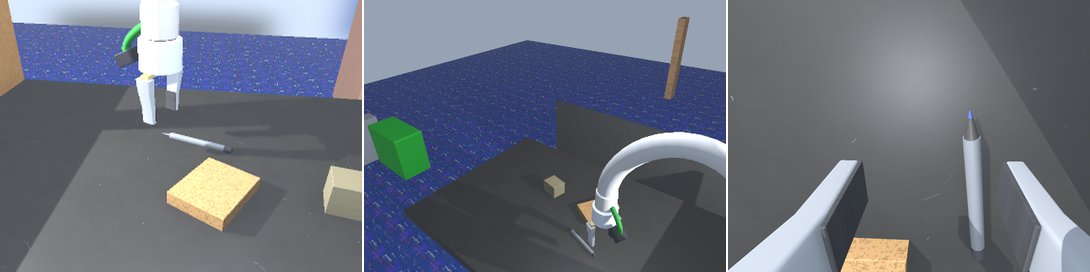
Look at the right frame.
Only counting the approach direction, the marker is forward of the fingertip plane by 47 mm.
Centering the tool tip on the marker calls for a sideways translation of 29 mm to the right.
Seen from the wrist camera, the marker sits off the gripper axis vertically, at 41 mm down.
